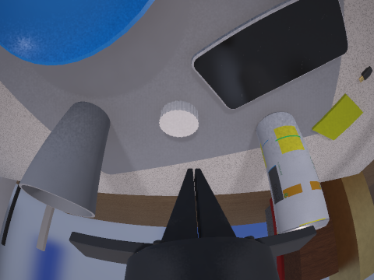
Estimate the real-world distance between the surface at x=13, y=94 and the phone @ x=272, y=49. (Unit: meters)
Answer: 0.320 m
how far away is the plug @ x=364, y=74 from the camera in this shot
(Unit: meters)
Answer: 0.121 m
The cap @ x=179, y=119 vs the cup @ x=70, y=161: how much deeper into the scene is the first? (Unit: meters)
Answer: 0.054 m
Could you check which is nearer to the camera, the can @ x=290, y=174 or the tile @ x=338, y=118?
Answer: The can
